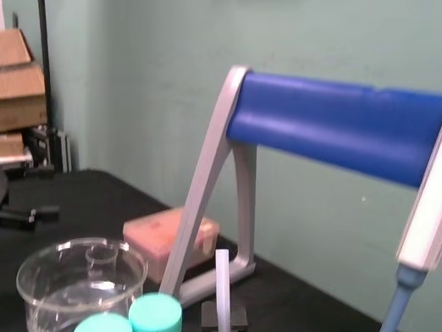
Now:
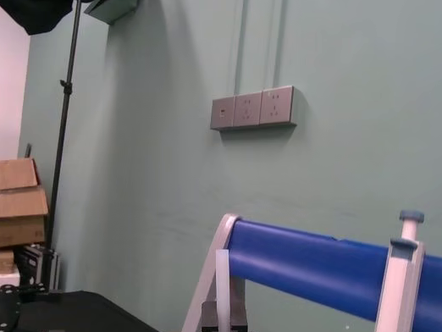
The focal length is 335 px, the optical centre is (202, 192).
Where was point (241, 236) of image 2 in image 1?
[252, 93]
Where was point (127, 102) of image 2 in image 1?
out of view
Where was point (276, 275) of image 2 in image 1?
[294, 138]
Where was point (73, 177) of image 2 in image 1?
[67, 49]
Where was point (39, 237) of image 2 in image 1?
[44, 118]
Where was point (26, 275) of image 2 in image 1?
[39, 157]
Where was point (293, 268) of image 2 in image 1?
[316, 129]
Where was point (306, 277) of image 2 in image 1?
[332, 139]
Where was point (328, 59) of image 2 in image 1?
out of view
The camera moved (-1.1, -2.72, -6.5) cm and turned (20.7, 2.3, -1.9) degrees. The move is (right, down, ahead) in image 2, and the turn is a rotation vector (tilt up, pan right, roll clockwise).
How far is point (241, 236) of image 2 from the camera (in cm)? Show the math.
Same point in image 1: (252, 93)
Lens distortion: small
With the camera's turn undone = (252, 93) rotated by (-20.7, -2.3, 1.9) degrees = (238, 218)
Shift in y = 218 - 236 = -18 px
Pixels from centre = 218 - 192 = 26 px
Depth = (focal length × move down - pixels from centre × move ahead) / shift = (335 × (-2.72) - 26 × (-6.5)) / (-18) = (-911.2 - (-169)) / (-18) = -742.2 / (-18) = 41.2 cm
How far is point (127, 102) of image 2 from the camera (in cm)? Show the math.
Same point in image 1: out of view, so can't triangulate
Estimated depth ≈ 138.0 cm
